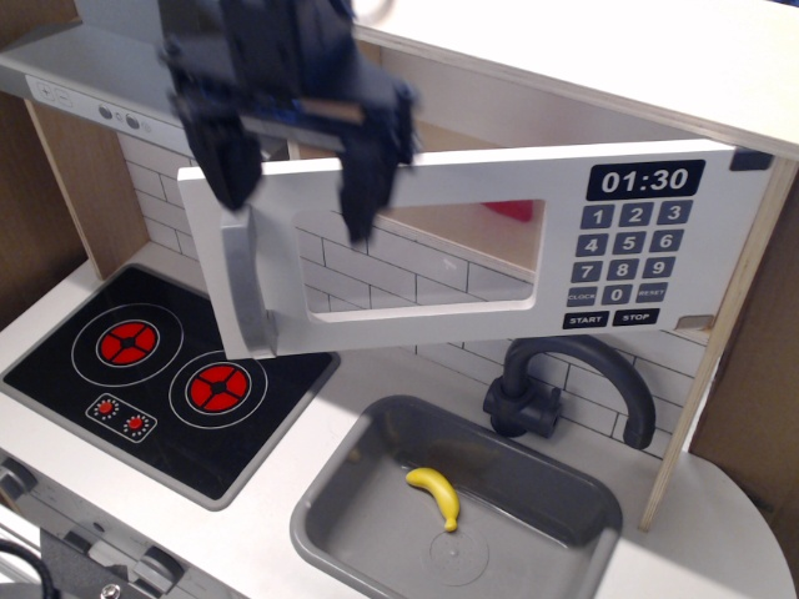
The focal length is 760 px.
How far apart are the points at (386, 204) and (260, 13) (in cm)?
9.6
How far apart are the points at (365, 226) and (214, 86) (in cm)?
7.7
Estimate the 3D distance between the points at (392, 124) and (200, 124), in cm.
7.3
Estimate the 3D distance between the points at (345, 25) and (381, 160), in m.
0.051
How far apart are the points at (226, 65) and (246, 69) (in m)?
0.016
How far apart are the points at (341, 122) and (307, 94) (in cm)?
2.2
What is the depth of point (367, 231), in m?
0.296
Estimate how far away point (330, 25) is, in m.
0.262
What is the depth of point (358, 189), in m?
0.277
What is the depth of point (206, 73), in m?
0.271
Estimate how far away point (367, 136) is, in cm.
26.6
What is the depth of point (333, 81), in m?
0.263
